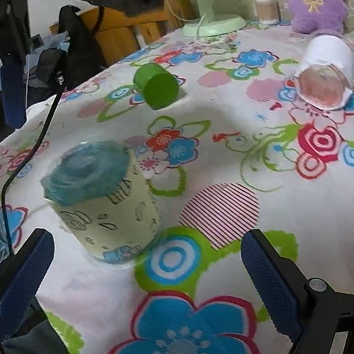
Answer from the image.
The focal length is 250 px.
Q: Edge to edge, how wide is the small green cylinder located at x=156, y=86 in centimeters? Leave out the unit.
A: 4.6
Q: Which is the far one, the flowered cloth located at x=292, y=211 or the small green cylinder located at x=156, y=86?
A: small green cylinder
